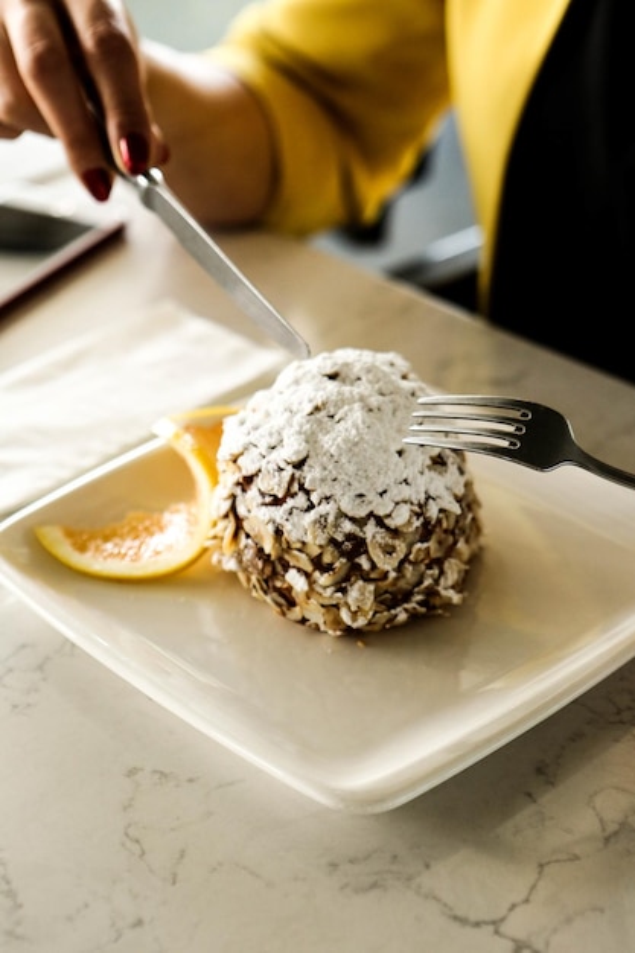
The width of the orange peel is 2.7cm.
The real width of the fork tine at (x=480, y=402) is roughly 0.3cm.
Side to side, the width of the powdered sugar dessert ball is about 8.3cm.
